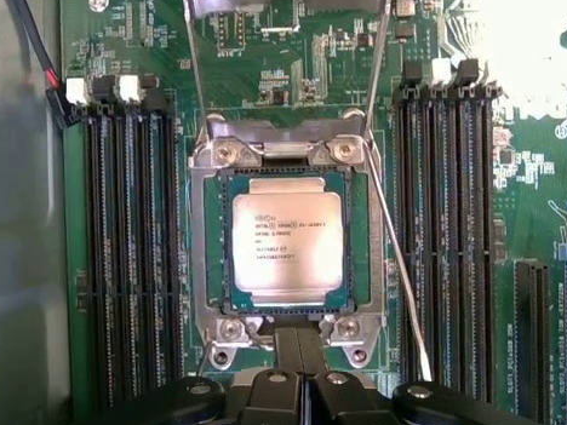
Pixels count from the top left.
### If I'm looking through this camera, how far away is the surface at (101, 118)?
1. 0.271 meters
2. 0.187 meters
2

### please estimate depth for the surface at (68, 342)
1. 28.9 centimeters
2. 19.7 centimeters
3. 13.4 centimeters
2

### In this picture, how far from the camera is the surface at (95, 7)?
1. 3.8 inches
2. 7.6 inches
2

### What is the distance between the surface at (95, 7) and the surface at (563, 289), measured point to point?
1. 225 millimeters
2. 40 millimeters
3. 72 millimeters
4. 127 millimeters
1

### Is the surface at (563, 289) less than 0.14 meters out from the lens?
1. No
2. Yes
1

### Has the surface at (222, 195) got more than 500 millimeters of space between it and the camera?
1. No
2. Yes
1

